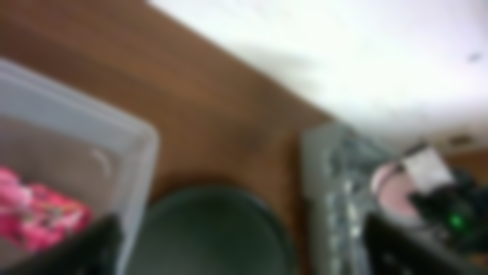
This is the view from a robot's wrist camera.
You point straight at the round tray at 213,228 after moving 0.048 meters to the left and 0.226 meters down.
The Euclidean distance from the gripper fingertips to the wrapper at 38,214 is 0.266 meters.
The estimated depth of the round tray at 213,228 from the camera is 0.388 meters.
